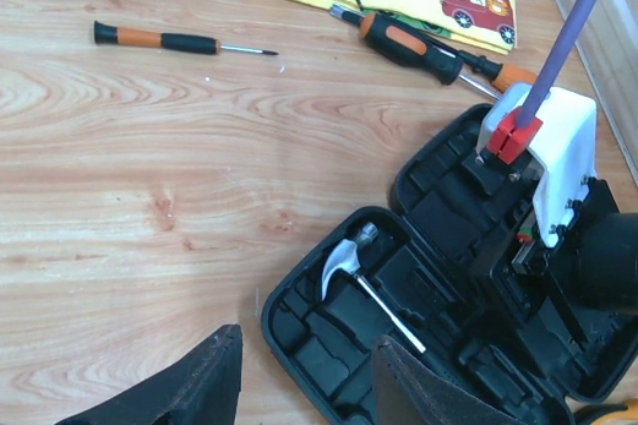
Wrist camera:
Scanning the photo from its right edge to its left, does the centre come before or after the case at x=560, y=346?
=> After
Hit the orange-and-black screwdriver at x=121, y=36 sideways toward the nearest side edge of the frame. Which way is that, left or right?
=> Left
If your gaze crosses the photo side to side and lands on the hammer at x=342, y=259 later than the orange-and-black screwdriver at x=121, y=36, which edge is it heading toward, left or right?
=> Right
